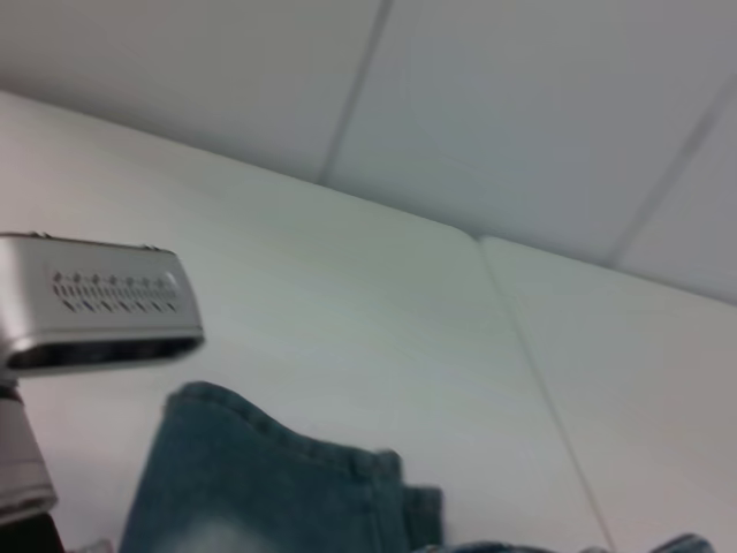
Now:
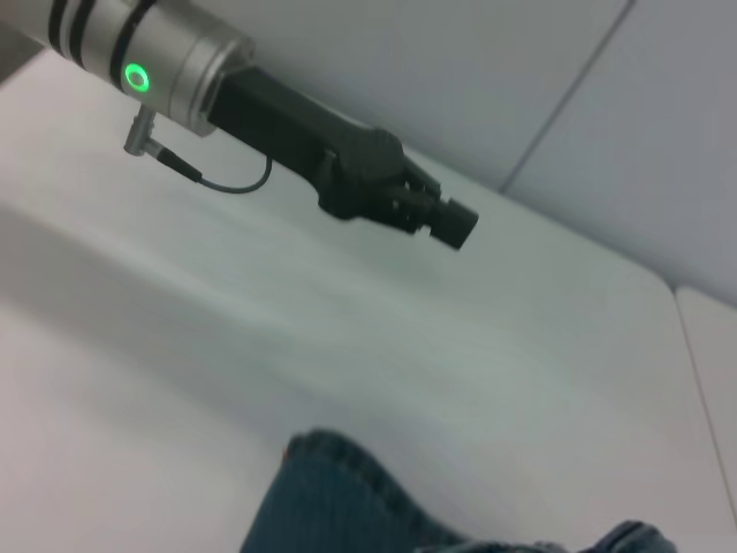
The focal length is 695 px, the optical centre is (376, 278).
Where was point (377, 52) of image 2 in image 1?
[186, 78]
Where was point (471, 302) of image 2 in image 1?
[307, 271]
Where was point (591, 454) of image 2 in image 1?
[422, 368]
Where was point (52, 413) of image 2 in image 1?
out of view
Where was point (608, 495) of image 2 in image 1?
[439, 394]
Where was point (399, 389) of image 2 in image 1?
[255, 346]
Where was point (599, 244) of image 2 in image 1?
[411, 213]
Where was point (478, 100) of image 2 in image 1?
[283, 107]
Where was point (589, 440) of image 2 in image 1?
[419, 358]
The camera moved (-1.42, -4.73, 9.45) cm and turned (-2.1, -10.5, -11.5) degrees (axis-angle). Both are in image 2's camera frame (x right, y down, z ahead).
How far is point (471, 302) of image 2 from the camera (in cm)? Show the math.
In image 1: (307, 271)
Lens distortion: small
Corrected for the turn = (307, 271) rotated by (2.1, 10.5, 11.5) degrees = (439, 245)
Shift in y = 245 − 302 = -57 px
Pixels from centre = 245 − 278 = -33 px
Depth = (focal length × move down − pixels from centre × move ahead) / shift = (695 × (-4.73) − (-33) × 9.45) / (-57) = (-3287.35 − (-311.85)) / (-57) = -2975.5 / (-57) = 52.2 cm
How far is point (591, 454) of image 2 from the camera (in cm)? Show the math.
In image 1: (422, 368)
Lens distortion: small
Corrected for the turn = (422, 368) rotated by (2.1, 10.5, 11.5) degrees = (535, 365)
Shift in y = 365 − 454 = -89 px
Pixels from centre = 365 − 278 = 87 px
Depth = (focal length × move down − pixels from centre × move ahead) / shift = (695 × (-4.73) − 87 × 9.45) / (-89) = (-3287.35 − 822.15) / (-89) = -4109.5 / (-89) = 46.2 cm
